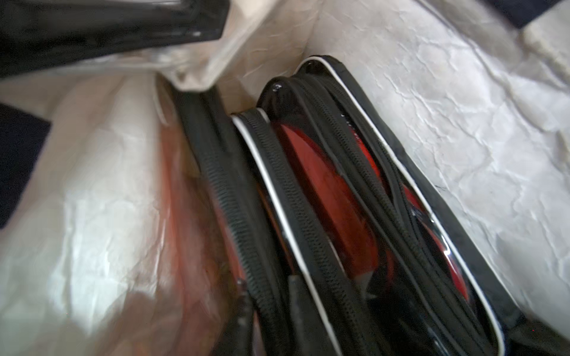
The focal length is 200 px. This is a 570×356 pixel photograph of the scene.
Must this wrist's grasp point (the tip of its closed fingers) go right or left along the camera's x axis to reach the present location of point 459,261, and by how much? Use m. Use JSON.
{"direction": "right", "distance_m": 0.122}

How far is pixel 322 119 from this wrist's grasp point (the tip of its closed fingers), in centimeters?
9.1

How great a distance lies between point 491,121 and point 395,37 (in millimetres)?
71

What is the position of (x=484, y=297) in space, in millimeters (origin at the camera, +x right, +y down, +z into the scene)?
(135, 73, 128)

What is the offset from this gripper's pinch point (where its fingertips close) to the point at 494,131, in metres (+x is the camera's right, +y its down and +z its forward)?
(0.126, -0.075, 0.019)

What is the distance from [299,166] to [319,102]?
42 millimetres

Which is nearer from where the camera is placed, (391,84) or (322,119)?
(322,119)

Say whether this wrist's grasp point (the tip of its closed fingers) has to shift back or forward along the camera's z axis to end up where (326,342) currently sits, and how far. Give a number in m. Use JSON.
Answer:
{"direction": "back", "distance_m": 0.036}

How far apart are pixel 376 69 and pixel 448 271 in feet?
0.447

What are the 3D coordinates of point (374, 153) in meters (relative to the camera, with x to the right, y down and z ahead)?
(0.064, -0.013, 0.128)

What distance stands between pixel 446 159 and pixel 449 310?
0.293 ft

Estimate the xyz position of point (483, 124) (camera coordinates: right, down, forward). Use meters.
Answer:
(0.123, -0.028, 0.118)

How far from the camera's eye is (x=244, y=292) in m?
0.080

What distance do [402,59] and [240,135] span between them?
11.7 cm

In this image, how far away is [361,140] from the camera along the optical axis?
129 mm

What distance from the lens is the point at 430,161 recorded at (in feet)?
0.484

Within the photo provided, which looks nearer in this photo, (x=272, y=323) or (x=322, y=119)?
(x=272, y=323)

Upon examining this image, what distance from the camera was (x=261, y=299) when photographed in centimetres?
7.6

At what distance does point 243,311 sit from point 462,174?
16.0 cm

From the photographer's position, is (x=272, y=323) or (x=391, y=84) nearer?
(x=272, y=323)

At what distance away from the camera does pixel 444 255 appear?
13.2 cm

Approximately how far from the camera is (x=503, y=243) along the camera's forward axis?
0.129 m

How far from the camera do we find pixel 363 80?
5.91 inches

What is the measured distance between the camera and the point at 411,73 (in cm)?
13.2

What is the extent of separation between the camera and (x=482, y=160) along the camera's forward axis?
0.410 feet

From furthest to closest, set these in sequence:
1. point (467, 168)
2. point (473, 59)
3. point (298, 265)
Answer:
point (467, 168) > point (473, 59) > point (298, 265)

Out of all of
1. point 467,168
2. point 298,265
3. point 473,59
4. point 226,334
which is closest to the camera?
point 226,334
